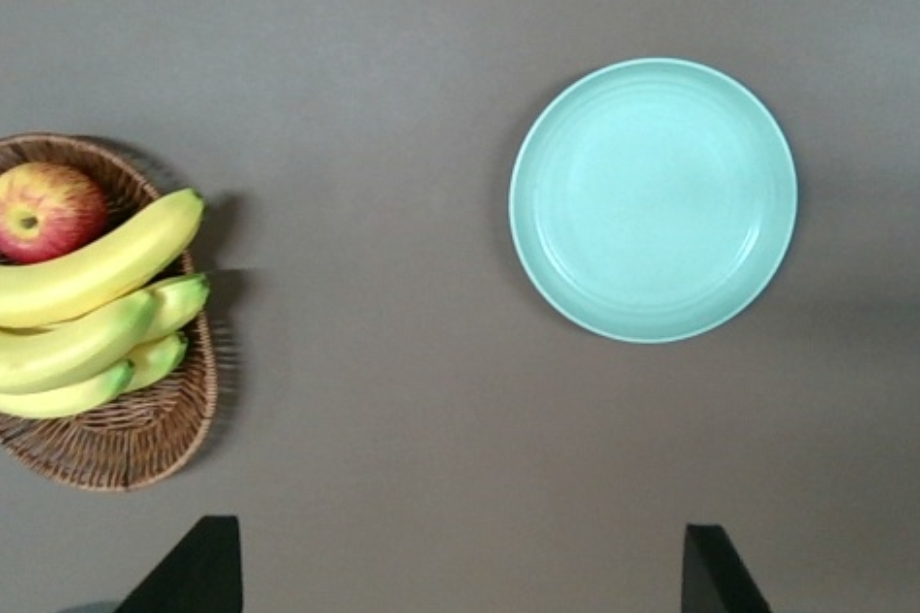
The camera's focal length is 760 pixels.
(1) If someone wrote a plus sign in front of their answer for the length of the apple minus the length of the plate near (x=653, y=191), did they err?
Solution: yes
(2) Someone sees this photo directly on a screen. Which half, left or right, should they look at to find the part of the basket near (x=136, y=439)?
Solution: left
(3) If the arm's fingers were set just wide enough for the apple, would they be too wide for the plate near (x=653, y=191)?
Solution: no
(4) Should a centred tool travel towards or away from the right side of the frame to grab the apple?
Solution: away from
